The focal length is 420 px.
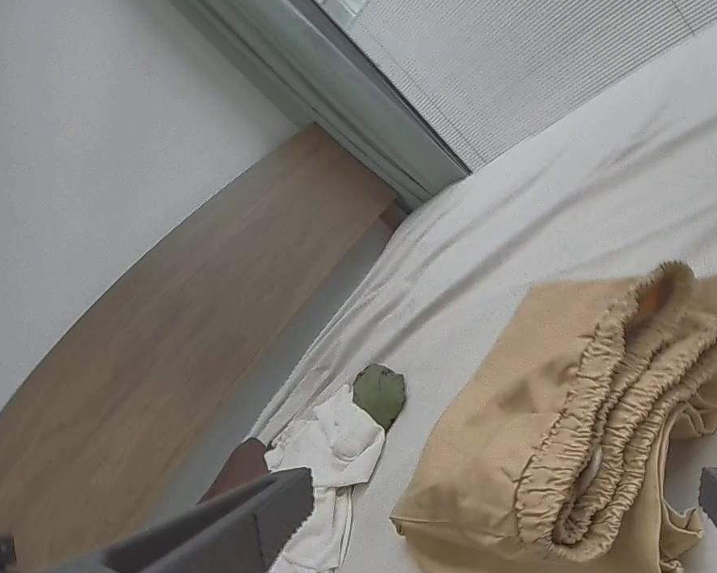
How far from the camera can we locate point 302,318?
1.237 meters

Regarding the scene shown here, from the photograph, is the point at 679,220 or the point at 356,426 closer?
the point at 679,220

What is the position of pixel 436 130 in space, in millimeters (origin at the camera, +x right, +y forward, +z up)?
(233, 1294, 506)

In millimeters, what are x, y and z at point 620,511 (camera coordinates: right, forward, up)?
(97, 132, -94)

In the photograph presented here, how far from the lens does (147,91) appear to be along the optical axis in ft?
4.163

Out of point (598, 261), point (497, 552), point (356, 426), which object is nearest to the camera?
point (497, 552)

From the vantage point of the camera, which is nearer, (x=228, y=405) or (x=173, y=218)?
(x=228, y=405)

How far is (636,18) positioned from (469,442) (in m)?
1.032

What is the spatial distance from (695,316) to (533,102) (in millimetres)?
1066

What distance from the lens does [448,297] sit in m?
0.597

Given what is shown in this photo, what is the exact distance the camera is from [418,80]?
1215 millimetres

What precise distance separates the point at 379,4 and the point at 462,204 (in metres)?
0.691

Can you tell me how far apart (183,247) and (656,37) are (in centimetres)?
130.2

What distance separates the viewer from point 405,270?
92.5cm

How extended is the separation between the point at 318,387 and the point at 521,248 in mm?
489

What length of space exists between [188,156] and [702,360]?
4.564 feet

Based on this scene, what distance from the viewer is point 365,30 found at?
1.210 metres

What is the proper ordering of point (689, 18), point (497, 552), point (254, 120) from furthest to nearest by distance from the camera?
point (254, 120), point (689, 18), point (497, 552)

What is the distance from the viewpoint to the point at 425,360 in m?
0.529

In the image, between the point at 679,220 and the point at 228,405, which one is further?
the point at 228,405

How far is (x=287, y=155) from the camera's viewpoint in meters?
1.345

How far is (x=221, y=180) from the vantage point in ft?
4.281

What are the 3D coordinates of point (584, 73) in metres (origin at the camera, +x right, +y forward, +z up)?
(0.548, 0.883, 0.560)
